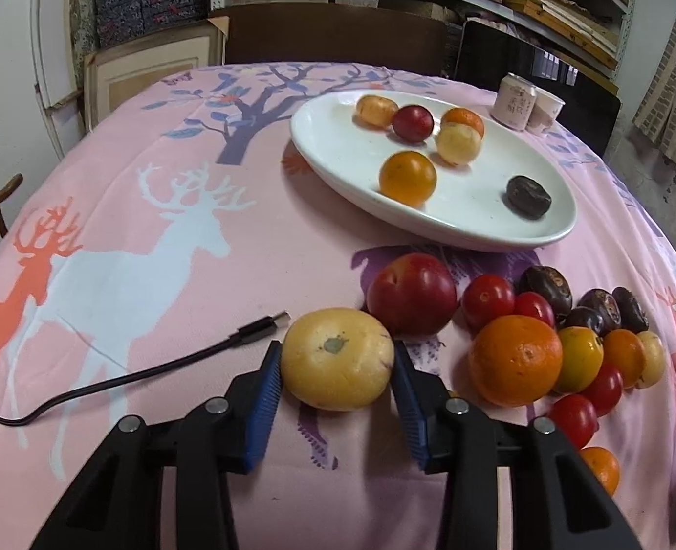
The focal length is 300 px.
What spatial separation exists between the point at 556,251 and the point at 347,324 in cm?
20.8

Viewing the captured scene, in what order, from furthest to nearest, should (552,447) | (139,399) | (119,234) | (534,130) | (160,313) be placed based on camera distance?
1. (534,130)
2. (119,234)
3. (160,313)
4. (139,399)
5. (552,447)

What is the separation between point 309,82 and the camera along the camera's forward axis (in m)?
0.390

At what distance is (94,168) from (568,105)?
1828 mm

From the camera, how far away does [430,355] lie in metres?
0.140

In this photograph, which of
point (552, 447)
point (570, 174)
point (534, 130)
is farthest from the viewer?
point (534, 130)

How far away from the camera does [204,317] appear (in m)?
0.138

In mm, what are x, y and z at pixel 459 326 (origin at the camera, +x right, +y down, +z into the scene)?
(66, 28, 152)

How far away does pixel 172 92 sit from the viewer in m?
0.351

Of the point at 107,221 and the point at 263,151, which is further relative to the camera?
the point at 263,151

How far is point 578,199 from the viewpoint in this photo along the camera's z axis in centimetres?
27.6

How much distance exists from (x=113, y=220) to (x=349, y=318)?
17.9 centimetres

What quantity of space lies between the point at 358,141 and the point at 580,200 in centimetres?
28.4

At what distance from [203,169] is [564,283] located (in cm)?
27.7

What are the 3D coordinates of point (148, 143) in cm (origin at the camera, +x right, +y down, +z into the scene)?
(-19.0, -13.2, 23.7)

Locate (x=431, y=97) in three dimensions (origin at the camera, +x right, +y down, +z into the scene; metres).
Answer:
(0.151, -0.287, 0.409)

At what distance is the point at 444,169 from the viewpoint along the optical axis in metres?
0.246

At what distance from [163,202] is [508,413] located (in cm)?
25.0

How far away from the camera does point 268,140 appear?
25.5cm

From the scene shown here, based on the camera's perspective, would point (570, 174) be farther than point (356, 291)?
Yes

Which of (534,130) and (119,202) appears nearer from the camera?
(119,202)

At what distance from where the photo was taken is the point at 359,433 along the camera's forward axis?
11.4 centimetres

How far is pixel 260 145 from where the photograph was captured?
24.8 centimetres
